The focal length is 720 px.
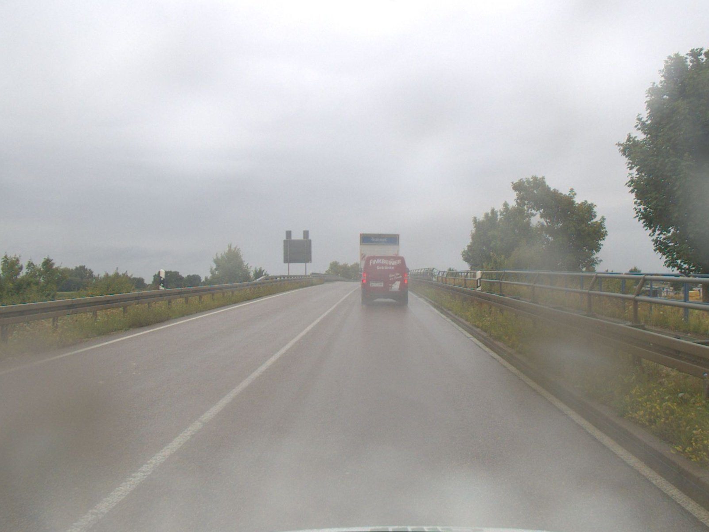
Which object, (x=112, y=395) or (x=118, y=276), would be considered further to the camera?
(x=118, y=276)

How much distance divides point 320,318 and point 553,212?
20534 millimetres

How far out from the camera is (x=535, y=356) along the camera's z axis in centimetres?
1117

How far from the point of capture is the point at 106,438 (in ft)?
20.9

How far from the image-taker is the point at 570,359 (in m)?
10.4

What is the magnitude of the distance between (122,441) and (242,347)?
7002 millimetres

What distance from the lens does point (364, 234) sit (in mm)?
45448

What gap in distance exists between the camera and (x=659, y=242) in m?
20.4

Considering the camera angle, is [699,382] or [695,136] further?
[695,136]

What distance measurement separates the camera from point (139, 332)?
1609 cm

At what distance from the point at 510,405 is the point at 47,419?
4.75 metres

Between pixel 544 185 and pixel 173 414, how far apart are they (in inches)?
1273

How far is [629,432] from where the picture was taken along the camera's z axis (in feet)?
21.2

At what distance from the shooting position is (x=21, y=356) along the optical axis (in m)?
11.9

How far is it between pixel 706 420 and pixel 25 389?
294 inches

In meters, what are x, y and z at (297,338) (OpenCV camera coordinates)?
(-1.19, 1.44, 14.91)

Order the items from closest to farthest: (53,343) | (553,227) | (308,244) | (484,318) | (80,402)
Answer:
(80,402), (53,343), (484,318), (553,227), (308,244)

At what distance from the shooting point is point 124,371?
1031cm

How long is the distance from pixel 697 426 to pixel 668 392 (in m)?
1.21

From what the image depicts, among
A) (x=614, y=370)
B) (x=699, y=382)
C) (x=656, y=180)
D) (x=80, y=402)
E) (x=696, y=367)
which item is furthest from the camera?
(x=656, y=180)

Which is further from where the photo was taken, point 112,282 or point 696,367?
point 112,282

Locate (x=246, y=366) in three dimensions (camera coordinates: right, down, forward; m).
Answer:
(-1.62, 1.43, 10.84)

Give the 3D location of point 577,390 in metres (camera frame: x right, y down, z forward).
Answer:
(2.65, 1.42, 8.41)
